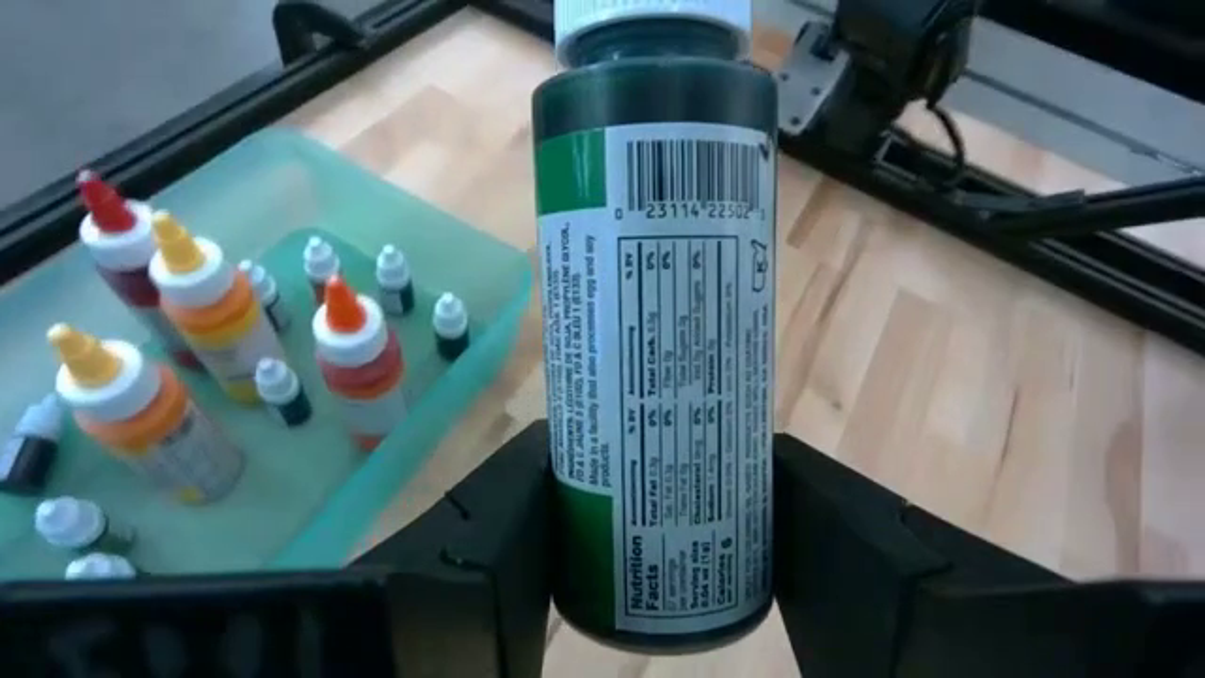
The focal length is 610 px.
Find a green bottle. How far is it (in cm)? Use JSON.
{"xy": [654, 119], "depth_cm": 7.4}
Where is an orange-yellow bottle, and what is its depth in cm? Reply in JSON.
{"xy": [127, 398], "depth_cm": 22.0}
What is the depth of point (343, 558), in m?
0.291
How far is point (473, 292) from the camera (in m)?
0.362
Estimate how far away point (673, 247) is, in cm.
7.5
